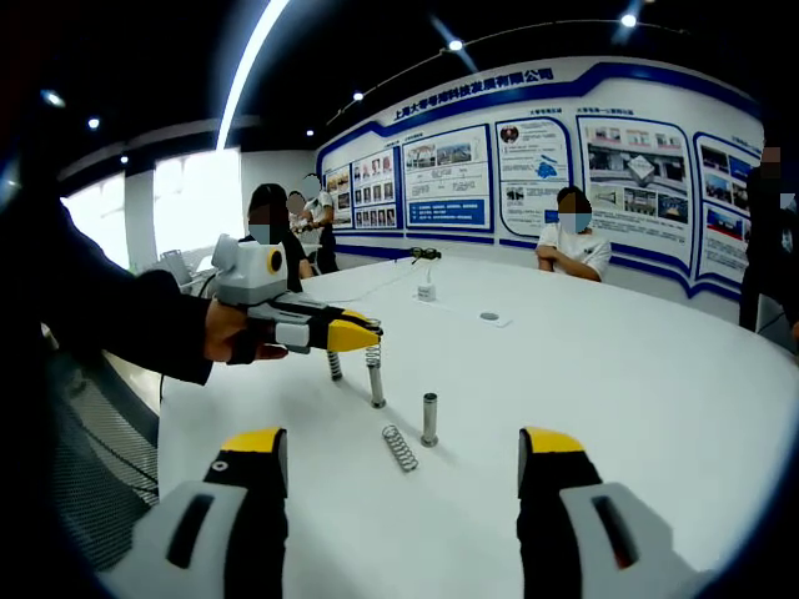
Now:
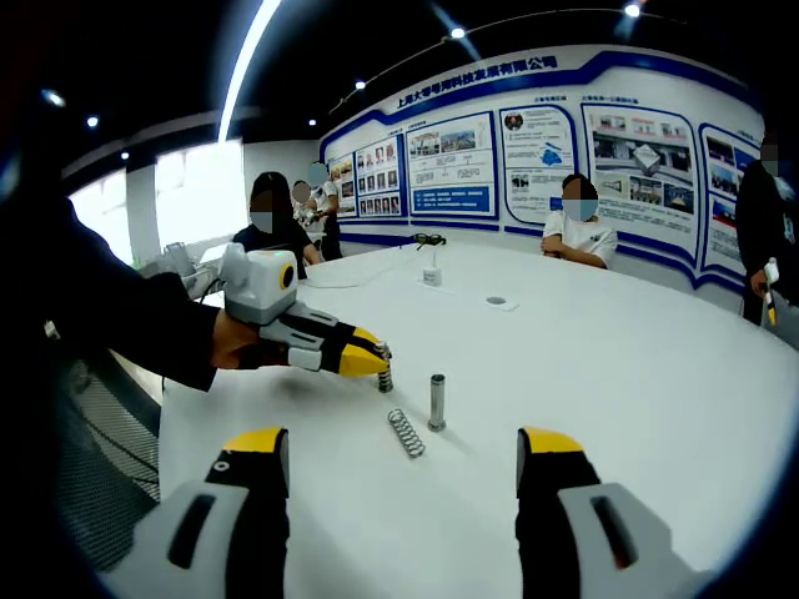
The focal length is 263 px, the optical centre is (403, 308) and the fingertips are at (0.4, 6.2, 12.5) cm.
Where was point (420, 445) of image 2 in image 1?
[413, 460]
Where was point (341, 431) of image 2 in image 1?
[336, 444]
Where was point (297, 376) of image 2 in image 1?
[293, 390]
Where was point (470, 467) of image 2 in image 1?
[462, 480]
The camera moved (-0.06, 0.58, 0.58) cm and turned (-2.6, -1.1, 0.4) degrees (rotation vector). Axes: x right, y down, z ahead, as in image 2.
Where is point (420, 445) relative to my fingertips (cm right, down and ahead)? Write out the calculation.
Match in image 1: (413, 460)
Lens distortion: too large to triangulate
Depth ~ 19.3 cm
Right of the camera ~ 1.4 cm
Down from the camera ~ 11.1 cm
Offset = (right, down, depth) - fingertips = (1.4, 11.1, 19.3) - (0.4, 6.2, 12.5) = (1.0, 4.9, 6.8) cm
Between the fingers? no
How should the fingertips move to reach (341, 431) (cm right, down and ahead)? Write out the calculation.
Match in image 1: (336, 444)
Lens distortion: too large to triangulate
Depth ~ 22.3 cm
Right of the camera ~ -5.8 cm
Down from the camera ~ 11.5 cm
Offset = (right, down, depth) - fingertips = (-5.8, 11.5, 22.3) - (0.4, 6.2, 12.5) = (-6.2, 5.3, 9.8) cm
Between the fingers? no
